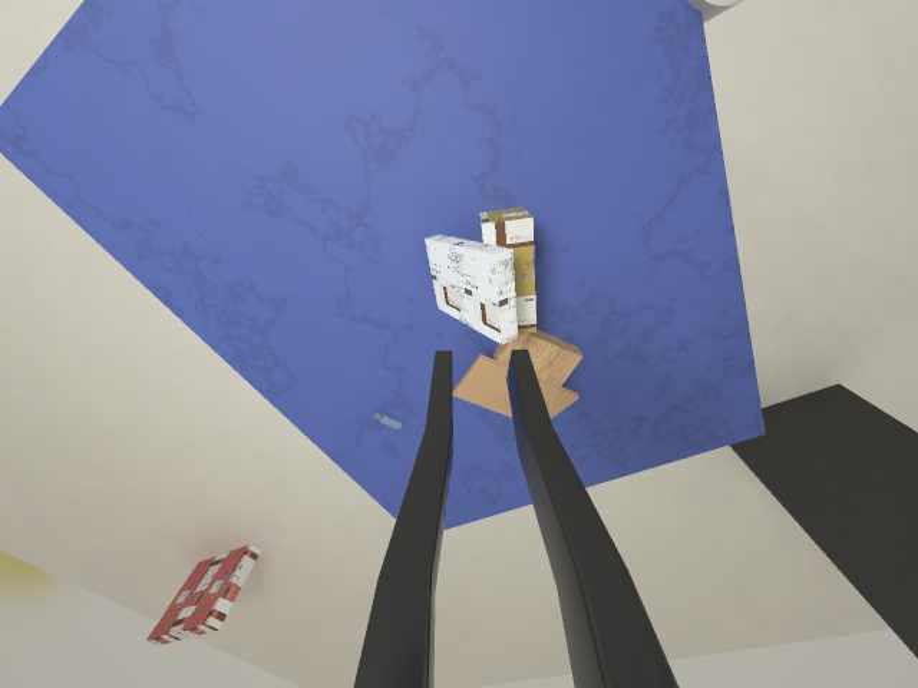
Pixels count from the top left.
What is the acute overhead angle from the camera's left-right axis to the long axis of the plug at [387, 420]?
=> 29 degrees.
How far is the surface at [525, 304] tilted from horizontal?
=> 0 degrees.
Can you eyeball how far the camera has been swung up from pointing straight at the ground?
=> 30 degrees.
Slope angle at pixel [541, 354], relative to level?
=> 0 degrees.
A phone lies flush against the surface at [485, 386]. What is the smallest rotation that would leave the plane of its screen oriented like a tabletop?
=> 18 degrees.
